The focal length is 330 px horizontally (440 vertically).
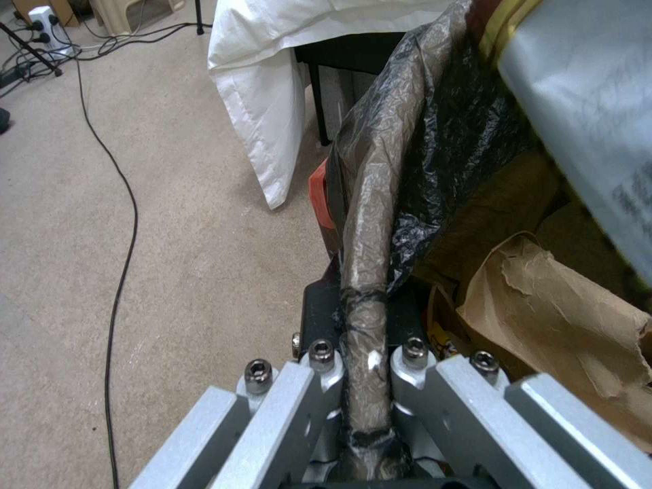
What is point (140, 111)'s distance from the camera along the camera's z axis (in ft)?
3.744

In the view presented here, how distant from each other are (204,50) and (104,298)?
0.933 meters

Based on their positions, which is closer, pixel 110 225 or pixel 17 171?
pixel 110 225

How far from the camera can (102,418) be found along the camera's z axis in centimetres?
57.6

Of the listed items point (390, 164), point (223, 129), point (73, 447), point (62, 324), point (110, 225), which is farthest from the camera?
point (223, 129)

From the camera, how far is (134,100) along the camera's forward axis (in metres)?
1.189

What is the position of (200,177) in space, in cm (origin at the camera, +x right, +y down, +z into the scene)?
(-33.9, -13.8, 90.0)

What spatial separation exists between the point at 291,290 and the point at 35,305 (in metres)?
0.584

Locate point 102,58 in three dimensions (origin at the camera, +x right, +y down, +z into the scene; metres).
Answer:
(-0.969, -0.609, 1.432)

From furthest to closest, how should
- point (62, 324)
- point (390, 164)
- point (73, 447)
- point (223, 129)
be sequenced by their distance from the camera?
point (223, 129) > point (62, 324) > point (73, 447) > point (390, 164)

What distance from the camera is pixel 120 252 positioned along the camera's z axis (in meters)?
0.789

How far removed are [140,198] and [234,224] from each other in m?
0.304

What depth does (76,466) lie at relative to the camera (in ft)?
1.769

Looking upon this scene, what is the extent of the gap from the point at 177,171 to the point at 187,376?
0.496 m

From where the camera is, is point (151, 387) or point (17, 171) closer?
point (151, 387)

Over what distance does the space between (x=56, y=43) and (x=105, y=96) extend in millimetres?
562

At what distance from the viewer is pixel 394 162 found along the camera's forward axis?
0.401 feet

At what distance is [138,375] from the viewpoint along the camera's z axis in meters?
0.611

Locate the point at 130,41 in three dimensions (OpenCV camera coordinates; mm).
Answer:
(-883, -692, 1493)

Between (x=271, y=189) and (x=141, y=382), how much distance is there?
0.388 m

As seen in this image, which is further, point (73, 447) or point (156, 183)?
point (156, 183)

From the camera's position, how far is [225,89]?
66.5 centimetres

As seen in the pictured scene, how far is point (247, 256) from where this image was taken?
730 millimetres
